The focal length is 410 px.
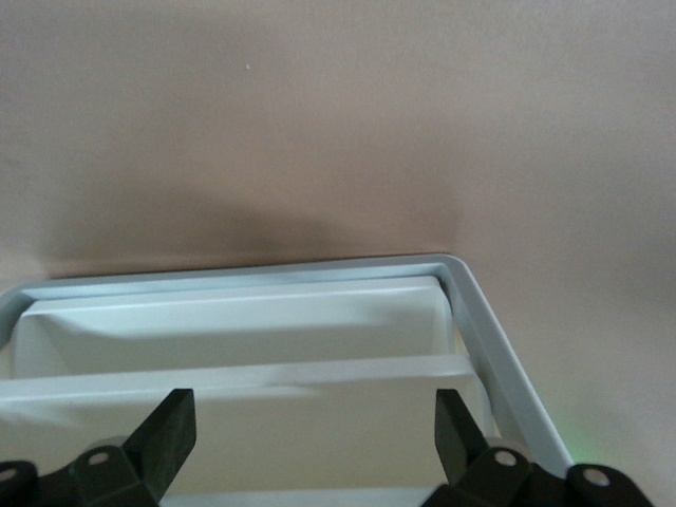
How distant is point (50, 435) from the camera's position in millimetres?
193

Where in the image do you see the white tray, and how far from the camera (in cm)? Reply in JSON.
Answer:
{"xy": [465, 306], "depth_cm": 20.5}

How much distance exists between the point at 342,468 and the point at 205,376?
92 mm

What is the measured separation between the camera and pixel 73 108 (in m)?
0.207

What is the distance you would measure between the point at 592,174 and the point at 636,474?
0.331 meters

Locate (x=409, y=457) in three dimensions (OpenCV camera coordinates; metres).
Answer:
(0.036, 0.105, 0.213)

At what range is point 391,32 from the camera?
0.189 m

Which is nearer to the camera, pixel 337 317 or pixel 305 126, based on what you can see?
pixel 305 126

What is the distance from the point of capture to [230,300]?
9.65 inches

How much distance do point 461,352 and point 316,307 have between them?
0.088 metres

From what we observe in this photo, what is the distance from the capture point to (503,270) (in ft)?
0.856

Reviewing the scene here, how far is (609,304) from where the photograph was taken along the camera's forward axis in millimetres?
276

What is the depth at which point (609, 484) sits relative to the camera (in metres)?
0.094

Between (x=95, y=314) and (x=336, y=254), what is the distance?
15.1cm

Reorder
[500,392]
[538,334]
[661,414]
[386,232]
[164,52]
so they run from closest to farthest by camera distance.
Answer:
[500,392] < [164,52] < [386,232] < [538,334] < [661,414]

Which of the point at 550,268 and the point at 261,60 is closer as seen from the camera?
the point at 261,60

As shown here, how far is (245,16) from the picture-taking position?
0.186 m

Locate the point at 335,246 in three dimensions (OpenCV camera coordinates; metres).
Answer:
(-0.004, -0.007, 0.252)
